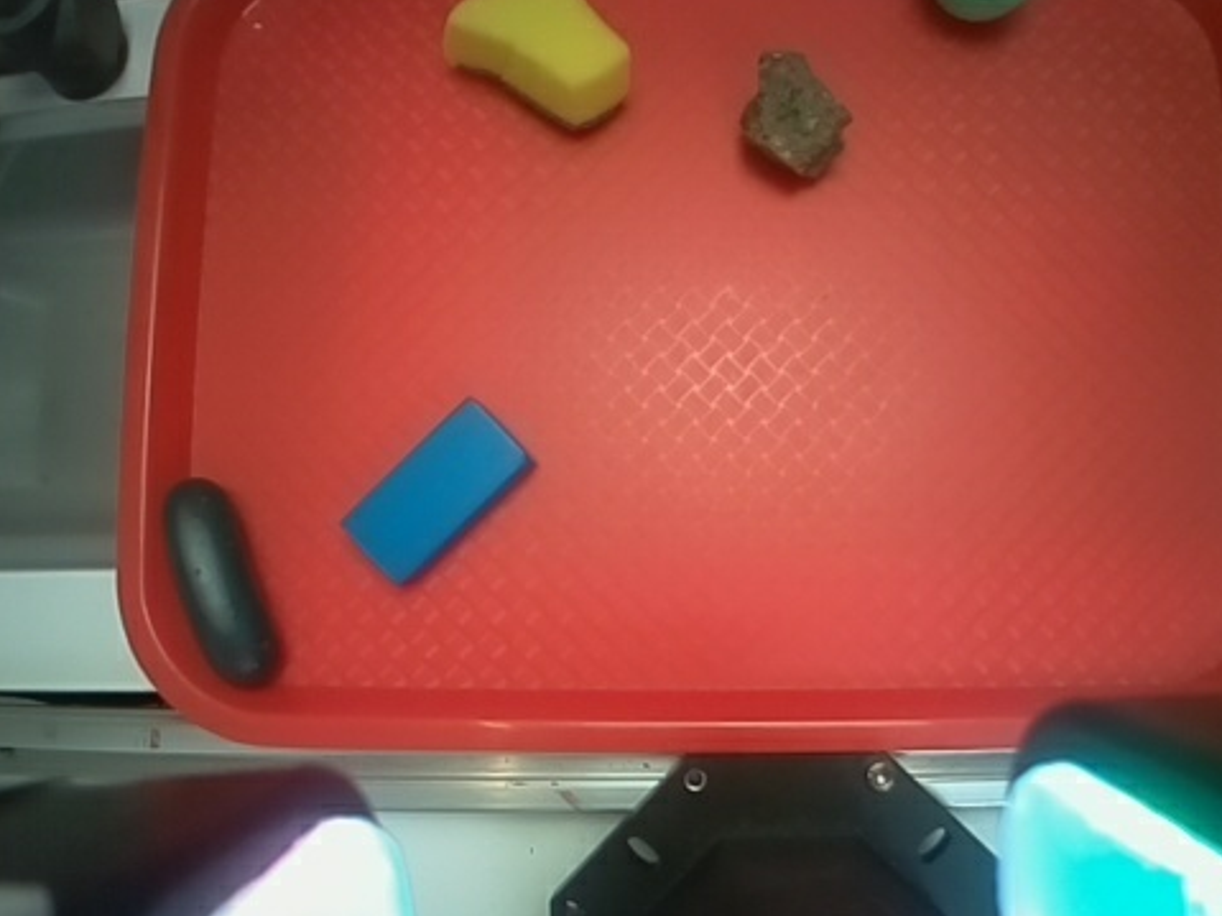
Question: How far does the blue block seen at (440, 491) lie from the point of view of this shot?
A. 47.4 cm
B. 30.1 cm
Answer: B. 30.1 cm

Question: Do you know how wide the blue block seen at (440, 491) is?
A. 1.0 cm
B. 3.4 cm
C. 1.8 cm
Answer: B. 3.4 cm

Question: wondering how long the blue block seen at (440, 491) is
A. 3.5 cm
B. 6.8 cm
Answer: B. 6.8 cm

